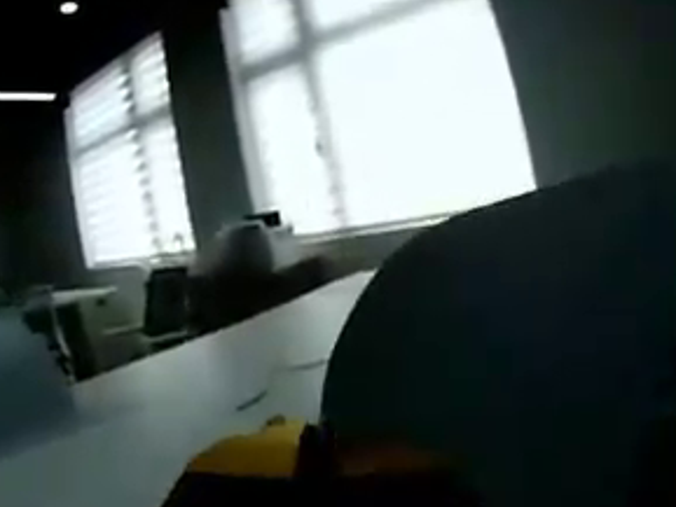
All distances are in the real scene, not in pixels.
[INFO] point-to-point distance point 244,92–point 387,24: 1.13m
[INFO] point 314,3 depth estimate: 2.76m
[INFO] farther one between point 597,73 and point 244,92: point 244,92
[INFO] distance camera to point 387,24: 2.55m
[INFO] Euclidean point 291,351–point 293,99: 2.15m
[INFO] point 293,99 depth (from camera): 2.99m
